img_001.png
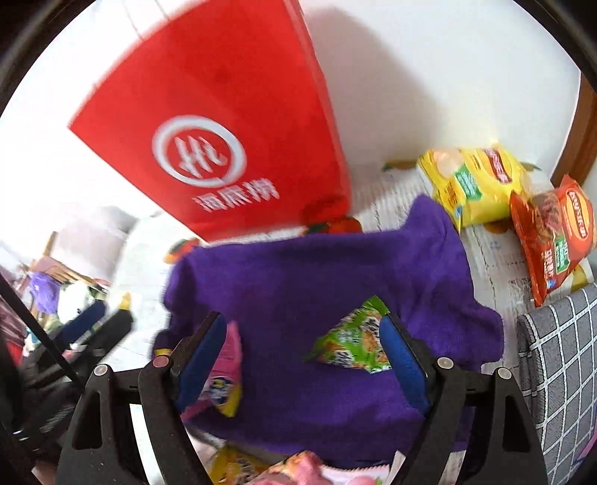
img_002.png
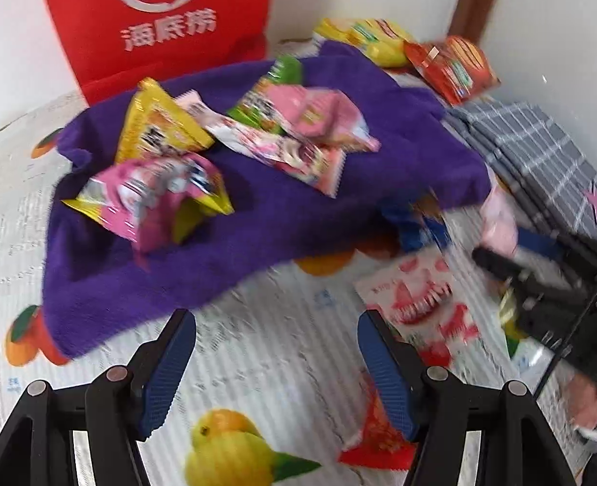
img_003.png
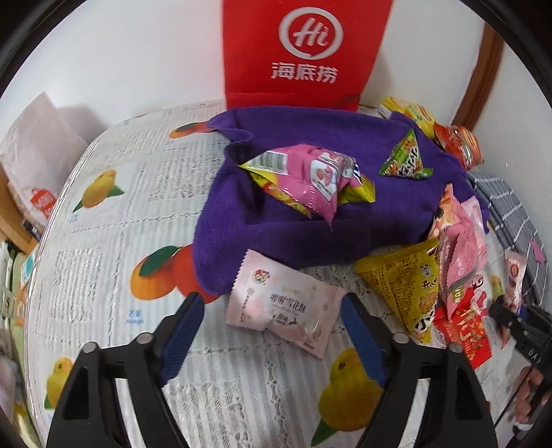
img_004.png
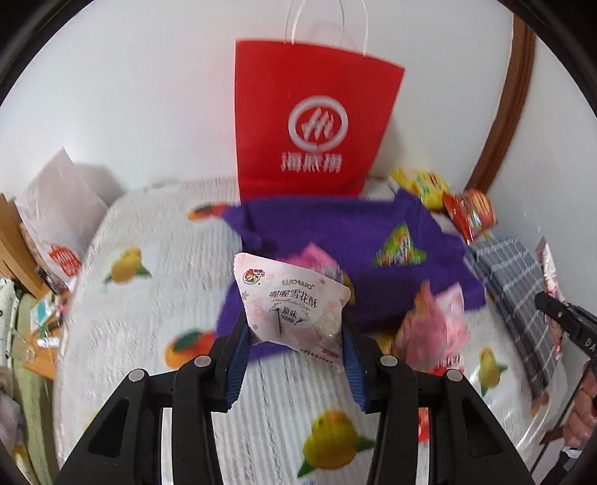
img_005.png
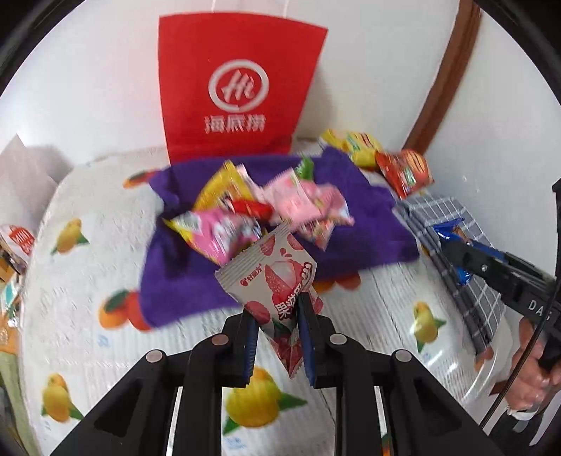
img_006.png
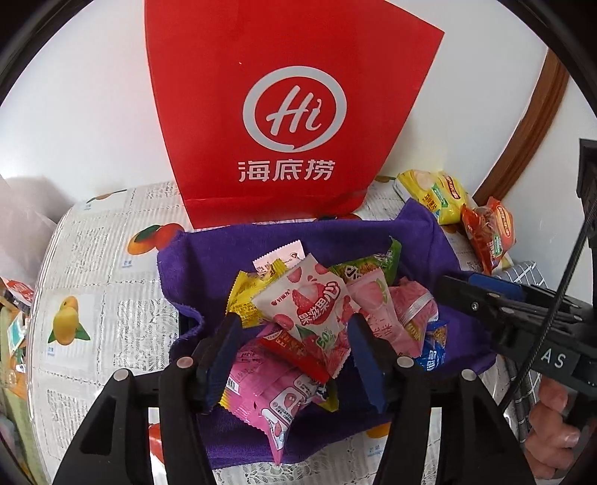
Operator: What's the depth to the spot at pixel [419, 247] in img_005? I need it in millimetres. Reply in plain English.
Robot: Looking through the camera, the spot at pixel [419, 247] in img_005 is about 328 mm away.
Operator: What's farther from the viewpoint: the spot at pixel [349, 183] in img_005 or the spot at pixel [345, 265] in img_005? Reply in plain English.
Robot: Between the spot at pixel [345, 265] in img_005 and the spot at pixel [349, 183] in img_005, the one that lies farther from the camera is the spot at pixel [349, 183] in img_005.
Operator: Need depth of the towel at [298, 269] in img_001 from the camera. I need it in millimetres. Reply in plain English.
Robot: The distance between the camera and the towel at [298, 269] in img_001 comes out to 250 mm.
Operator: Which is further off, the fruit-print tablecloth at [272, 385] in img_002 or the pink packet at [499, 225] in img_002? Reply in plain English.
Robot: Seen from the camera, of the fruit-print tablecloth at [272, 385] in img_002 and the pink packet at [499, 225] in img_002 the further one is the pink packet.
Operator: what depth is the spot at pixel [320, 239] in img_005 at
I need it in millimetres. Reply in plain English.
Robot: Judging by eye, the spot at pixel [320, 239] in img_005 is 280 mm from the camera.
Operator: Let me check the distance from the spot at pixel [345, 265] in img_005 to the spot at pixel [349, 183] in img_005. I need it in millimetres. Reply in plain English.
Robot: The real-world distance between the spot at pixel [345, 265] in img_005 and the spot at pixel [349, 183] in img_005 is approximately 178 mm.
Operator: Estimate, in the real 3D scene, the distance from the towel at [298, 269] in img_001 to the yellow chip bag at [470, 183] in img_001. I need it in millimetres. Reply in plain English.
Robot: Between the towel at [298, 269] in img_001 and the yellow chip bag at [470, 183] in img_001, the distance is 219 mm.
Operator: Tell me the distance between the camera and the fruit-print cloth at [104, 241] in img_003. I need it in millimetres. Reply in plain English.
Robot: Relative to the camera, the fruit-print cloth at [104, 241] in img_003 sits at a depth of 162 mm.
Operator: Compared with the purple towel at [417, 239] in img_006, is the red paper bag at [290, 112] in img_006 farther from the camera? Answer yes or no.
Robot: no
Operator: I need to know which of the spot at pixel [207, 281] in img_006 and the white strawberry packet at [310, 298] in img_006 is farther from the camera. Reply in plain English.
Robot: Of the spot at pixel [207, 281] in img_006 and the white strawberry packet at [310, 298] in img_006, the camera is farther from the spot at pixel [207, 281] in img_006.
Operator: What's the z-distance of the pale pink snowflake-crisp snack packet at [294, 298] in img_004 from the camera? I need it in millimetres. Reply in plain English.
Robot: The range from the camera to the pale pink snowflake-crisp snack packet at [294, 298] in img_004 is 105 mm.
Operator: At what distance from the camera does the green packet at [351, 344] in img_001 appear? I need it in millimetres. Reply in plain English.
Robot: From the lens, the green packet at [351, 344] in img_001 is about 158 mm away.
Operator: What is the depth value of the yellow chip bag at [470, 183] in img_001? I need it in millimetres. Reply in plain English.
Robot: The z-distance from the camera to the yellow chip bag at [470, 183] in img_001 is 195 mm.
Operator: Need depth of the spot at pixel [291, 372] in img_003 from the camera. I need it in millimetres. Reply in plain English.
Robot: The camera depth at the spot at pixel [291, 372] in img_003 is 120 mm.
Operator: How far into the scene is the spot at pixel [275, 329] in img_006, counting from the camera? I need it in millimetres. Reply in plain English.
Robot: From where the picture was taken, the spot at pixel [275, 329] in img_006 is about 157 mm away.
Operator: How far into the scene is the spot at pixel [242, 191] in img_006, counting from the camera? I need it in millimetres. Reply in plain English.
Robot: Along the camera's viewing axis, the spot at pixel [242, 191] in img_006 is 229 mm out.
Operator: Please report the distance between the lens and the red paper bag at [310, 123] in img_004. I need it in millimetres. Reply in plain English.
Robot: Judging by eye, the red paper bag at [310, 123] in img_004 is 274 mm from the camera.
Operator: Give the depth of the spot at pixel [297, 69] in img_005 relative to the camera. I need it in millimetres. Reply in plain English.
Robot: Seen from the camera, the spot at pixel [297, 69] in img_005 lies at a depth of 257 mm.
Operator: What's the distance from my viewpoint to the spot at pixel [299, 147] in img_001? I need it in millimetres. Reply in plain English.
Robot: The image puts the spot at pixel [299, 147] in img_001 at a depth of 172 mm.
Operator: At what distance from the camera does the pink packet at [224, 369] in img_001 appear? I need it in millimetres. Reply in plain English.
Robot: Along the camera's viewing axis, the pink packet at [224, 369] in img_001 is 189 mm out.
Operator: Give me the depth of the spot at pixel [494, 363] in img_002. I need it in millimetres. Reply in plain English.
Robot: The spot at pixel [494, 363] in img_002 appears at a camera distance of 172 mm.
